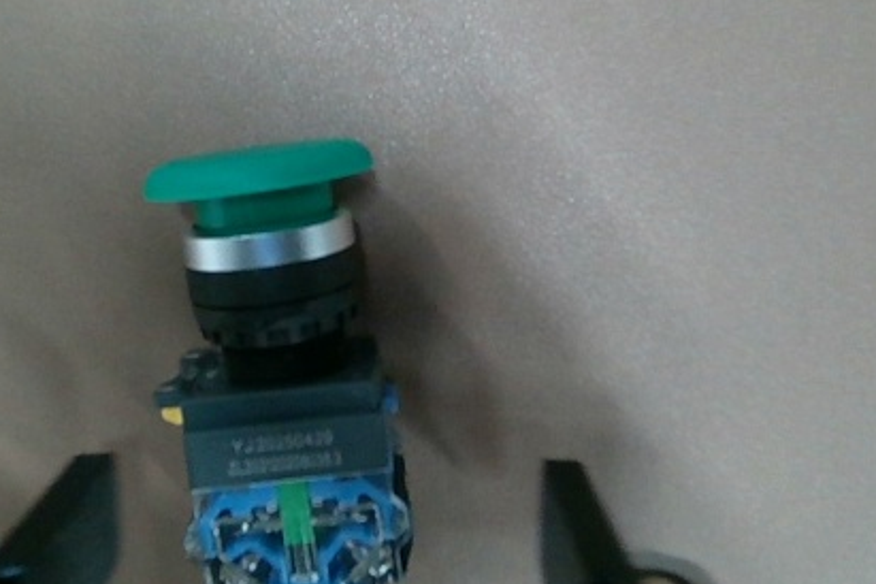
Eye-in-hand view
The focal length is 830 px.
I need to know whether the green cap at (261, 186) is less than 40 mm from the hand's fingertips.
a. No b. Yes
a
